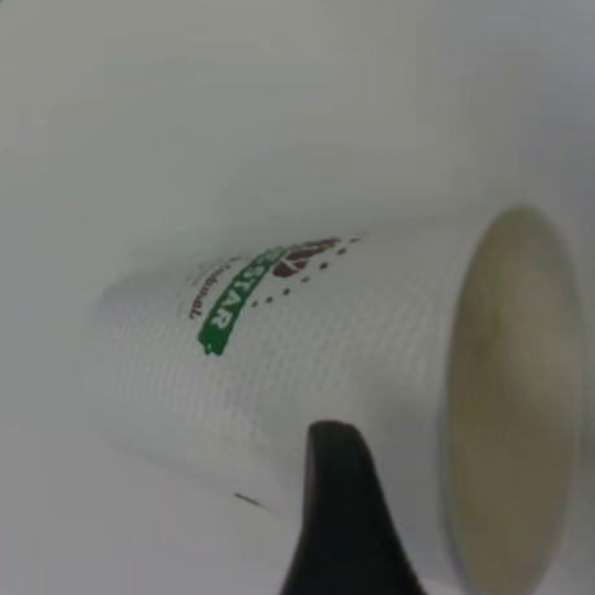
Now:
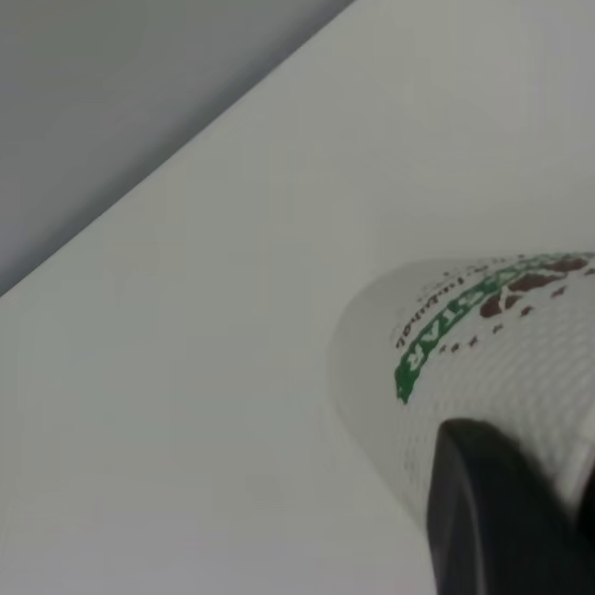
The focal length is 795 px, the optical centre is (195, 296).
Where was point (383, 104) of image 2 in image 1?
[22, 128]
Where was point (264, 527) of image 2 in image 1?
[8, 524]
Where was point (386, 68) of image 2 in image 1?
[17, 95]
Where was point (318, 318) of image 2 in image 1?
[12, 327]
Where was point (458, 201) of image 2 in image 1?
[95, 202]
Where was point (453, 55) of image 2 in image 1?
[65, 76]
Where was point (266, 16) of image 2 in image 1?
out of view
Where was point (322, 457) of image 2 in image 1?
[40, 448]
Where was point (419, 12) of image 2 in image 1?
[32, 42]
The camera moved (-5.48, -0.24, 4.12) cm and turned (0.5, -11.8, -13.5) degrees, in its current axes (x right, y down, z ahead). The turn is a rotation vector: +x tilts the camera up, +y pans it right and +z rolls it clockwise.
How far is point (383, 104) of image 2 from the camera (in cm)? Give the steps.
In image 1: (22, 128)
Lens distortion: small
Without the rotation = (22, 128) rotated by (-0.5, 11.8, 13.5) degrees = (229, 122)
Disparity in x = 229 - 383 = -154 px
Pixels from centre = 229 - 195 = 34 px
Depth = (focal length · move right - pixels from centre · move ahead) / disparity = (795 · (-5.48) - 34 · 4.12) / (-154) = (-4356.6 - 140.08) / (-154) = -4496.68 / (-154) = 29.2 cm
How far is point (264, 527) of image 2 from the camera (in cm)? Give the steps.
In image 1: (8, 524)
Lens distortion: small
Without the rotation = (8, 524) rotated by (-0.5, 11.8, 13.5) degrees = (126, 494)
Disparity in x = 126 - 264 = -138 px
Pixels from centre = 126 - 195 = -69 px
Depth = (focal length · move right - pixels from centre · move ahead) / disparity = (795 · (-5.48) - (-69) · 4.12) / (-138) = (-4356.6 - (-284.28)) / (-138) = -4072.32 / (-138) = 29.5 cm
